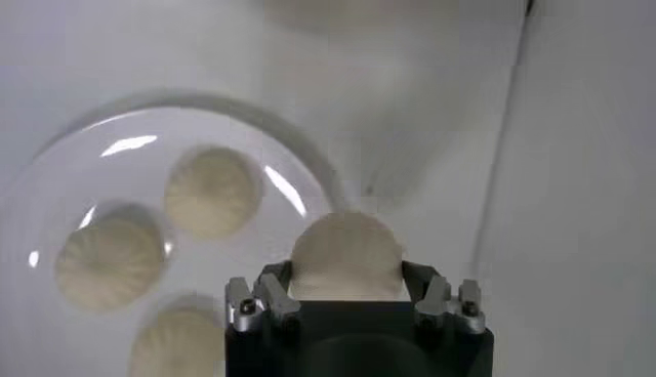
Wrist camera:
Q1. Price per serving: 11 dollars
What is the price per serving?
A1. The price per serving is 11 dollars.

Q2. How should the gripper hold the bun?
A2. Grip it gently from the sides so it doesn't get squashed.

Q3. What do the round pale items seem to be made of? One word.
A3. Dough

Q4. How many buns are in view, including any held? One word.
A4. Four

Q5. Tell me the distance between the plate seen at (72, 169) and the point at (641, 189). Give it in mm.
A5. ~483 mm

